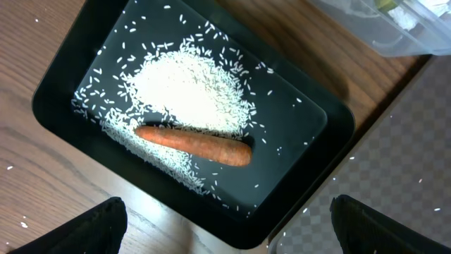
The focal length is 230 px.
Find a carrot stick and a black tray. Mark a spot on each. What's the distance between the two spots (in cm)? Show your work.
Carrot stick: pixel (229, 152), depth: about 24.1 cm
Black tray: pixel (315, 123), depth: about 25.8 cm
Gap across the image: about 10.2 cm
Depth gap = 25.8 - 24.1 = 1.7 cm
Straight-line distance = sqrt(gap across the image^2 + depth gap^2) = sqrt(10.2^2 + 1.7^2) = 10.3 cm
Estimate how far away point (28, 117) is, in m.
0.257
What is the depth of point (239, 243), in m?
0.247
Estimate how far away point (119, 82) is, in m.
0.247
